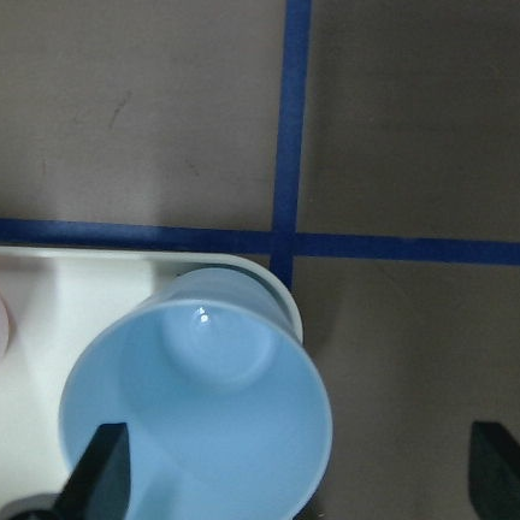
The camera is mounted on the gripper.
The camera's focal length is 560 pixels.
<question>Determine if the end effector, advanced 0.04 m along its pointing direction, would still be short of the cup at pixel [199, 423]. Reply YES or NO.</question>
<answer>YES</answer>
<question>Is the cup at pixel [199, 423] sitting left or right of the fingertips?</question>
<answer>left</answer>
